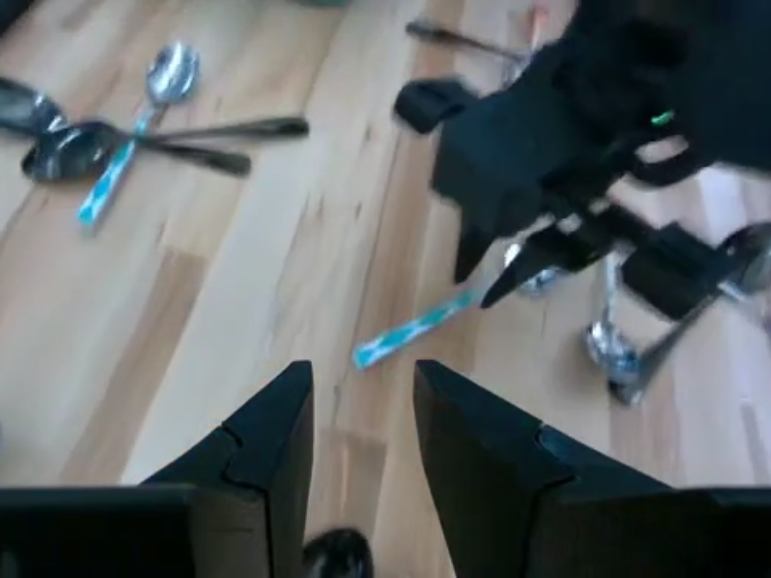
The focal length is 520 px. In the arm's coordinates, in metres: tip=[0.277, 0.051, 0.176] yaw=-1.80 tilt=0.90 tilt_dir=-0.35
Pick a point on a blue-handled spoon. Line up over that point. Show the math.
Blue-handled spoon: pixel (415, 326)
Spot straight below the gripper: (288, 517)
Gap right in the image ≈ 0.077 m
Gap up in the image ≈ 0.114 m
Image right, in the arm's axes = (cos(yaw), sin(yaw)) = (cos(-1.80), sin(-1.80)) = (-0.227, -0.974)
Image up, in the arm's axes = (-sin(yaw), cos(yaw)) = (0.974, -0.227)
Move = gap right × image right + gap up × image up = 0.077 × (-0.227, -0.974) + 0.114 × (0.974, -0.227) = (0.094, -0.101) m
Goal = tip + move = (0.277, 0.051) + (0.094, -0.101) = (0.371, -0.050) m
Distance to move = √(0.094² + (-0.101)²) = 0.138 m
Lined up before moving (within 0.02 m)? 0.138 ≥ 0.02, so no
